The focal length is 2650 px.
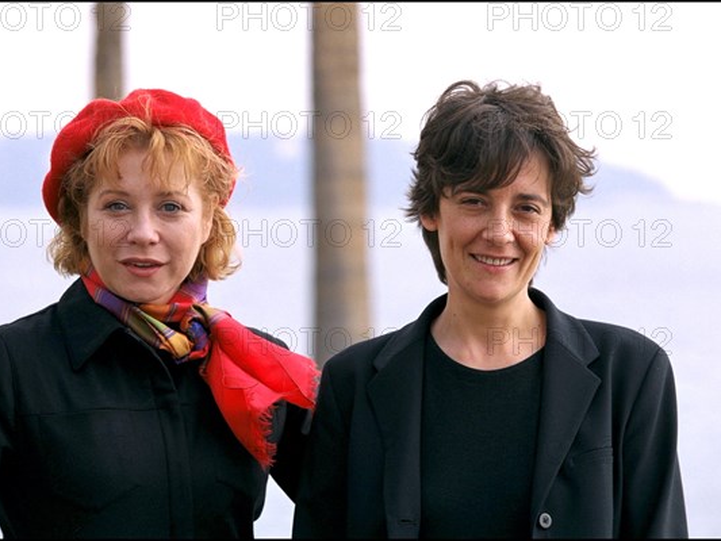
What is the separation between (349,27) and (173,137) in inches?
229

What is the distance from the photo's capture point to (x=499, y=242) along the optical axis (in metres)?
5.73

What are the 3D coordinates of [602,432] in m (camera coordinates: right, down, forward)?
(0.52, 0.35, 5.69)

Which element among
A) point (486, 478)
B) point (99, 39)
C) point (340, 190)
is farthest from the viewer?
point (99, 39)

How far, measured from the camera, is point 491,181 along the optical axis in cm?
575

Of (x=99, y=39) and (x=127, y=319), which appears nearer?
(x=127, y=319)

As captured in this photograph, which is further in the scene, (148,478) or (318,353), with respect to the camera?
(318,353)

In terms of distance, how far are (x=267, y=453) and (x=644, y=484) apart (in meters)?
0.93

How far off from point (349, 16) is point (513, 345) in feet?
19.8

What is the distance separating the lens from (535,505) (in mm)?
5516

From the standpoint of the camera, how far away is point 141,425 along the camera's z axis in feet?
19.3

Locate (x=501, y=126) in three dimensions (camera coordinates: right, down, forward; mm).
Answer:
(312, -320, 5879)

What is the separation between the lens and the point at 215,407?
615 cm

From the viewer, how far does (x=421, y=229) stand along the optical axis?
6.31 m

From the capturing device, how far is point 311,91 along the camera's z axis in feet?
39.0

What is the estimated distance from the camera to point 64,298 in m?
6.18

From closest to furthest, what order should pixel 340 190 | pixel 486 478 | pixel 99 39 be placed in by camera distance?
pixel 486 478, pixel 340 190, pixel 99 39

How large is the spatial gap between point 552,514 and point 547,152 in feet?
2.78

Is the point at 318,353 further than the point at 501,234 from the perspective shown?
Yes

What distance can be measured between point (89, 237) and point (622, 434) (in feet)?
4.33

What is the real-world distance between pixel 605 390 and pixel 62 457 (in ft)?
3.90

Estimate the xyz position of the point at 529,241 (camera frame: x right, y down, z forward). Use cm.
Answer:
(37, -6, 578)

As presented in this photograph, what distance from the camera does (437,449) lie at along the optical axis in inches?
227
